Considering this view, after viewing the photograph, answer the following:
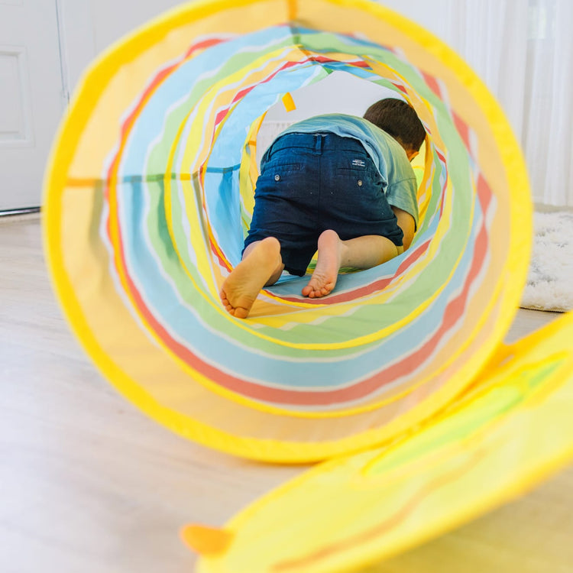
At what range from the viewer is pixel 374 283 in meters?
1.51

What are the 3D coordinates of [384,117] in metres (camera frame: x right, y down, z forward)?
(0.29, -0.50, 1.98)

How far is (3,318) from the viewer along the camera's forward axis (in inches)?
56.4

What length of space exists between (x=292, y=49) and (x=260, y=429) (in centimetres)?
73

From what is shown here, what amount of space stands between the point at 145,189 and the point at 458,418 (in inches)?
24.4

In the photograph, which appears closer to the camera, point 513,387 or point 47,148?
point 513,387

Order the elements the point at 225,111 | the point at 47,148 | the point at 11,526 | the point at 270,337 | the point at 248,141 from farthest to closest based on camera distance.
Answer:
the point at 47,148
the point at 248,141
the point at 225,111
the point at 270,337
the point at 11,526

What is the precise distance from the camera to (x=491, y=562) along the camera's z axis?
63 centimetres

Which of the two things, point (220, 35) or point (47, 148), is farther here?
point (47, 148)

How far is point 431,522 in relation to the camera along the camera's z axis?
1.53 ft

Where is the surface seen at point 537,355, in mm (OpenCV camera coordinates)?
(299, 82, 791)

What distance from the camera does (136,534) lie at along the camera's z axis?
0.68 m

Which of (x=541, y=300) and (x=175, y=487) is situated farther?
(x=541, y=300)

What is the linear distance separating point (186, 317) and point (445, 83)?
55 centimetres

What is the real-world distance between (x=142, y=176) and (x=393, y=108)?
1.12 meters

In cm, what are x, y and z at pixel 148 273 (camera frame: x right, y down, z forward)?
(-21, -2, 102)

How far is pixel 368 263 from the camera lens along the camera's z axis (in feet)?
5.39

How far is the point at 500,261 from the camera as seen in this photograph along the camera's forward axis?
2.65 feet

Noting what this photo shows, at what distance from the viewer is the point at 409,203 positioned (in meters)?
1.75

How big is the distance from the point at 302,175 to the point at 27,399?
32.0 inches

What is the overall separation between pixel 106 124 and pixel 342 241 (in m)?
0.83

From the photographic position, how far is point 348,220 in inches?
62.9

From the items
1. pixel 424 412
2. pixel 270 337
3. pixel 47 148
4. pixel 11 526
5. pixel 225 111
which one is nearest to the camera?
pixel 11 526
